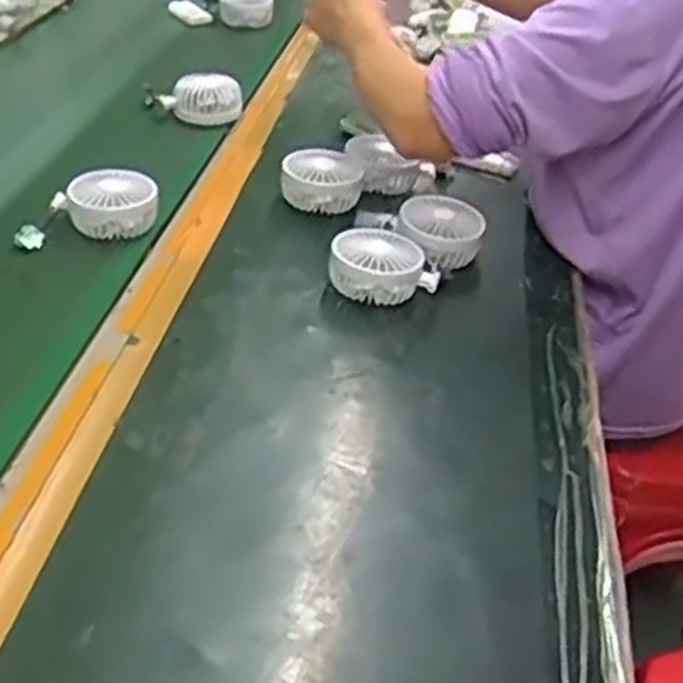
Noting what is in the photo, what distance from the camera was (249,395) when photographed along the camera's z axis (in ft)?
2.342

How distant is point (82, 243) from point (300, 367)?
0.954 feet

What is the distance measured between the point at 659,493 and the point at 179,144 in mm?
713

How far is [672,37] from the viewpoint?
2.583 feet

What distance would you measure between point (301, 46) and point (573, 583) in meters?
1.049

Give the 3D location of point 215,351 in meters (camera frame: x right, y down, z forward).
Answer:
(-0.106, 0.009, 0.761)

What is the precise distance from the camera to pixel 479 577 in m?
0.607

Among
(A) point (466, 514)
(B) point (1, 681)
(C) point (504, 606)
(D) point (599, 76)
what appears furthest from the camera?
(D) point (599, 76)

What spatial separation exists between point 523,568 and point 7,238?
22.62 inches

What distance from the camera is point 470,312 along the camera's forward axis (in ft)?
2.825

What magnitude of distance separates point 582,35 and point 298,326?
0.345 metres

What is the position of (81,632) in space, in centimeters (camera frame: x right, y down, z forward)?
(-15.5, 17.4, 53.7)

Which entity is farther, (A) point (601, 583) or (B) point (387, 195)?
(B) point (387, 195)

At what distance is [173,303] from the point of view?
0.814 metres

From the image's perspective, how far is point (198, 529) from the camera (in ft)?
1.963

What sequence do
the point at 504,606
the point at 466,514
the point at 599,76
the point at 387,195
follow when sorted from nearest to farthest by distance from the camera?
the point at 504,606 → the point at 466,514 → the point at 599,76 → the point at 387,195

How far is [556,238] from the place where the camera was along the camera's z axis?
0.960 meters

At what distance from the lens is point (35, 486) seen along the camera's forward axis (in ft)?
2.026

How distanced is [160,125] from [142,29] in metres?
0.449

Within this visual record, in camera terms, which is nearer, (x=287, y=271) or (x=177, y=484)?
(x=177, y=484)

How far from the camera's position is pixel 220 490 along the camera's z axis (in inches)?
24.79

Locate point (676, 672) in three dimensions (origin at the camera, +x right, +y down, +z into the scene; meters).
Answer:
(0.318, 0.315, 0.862)

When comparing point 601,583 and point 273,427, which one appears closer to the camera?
point 601,583
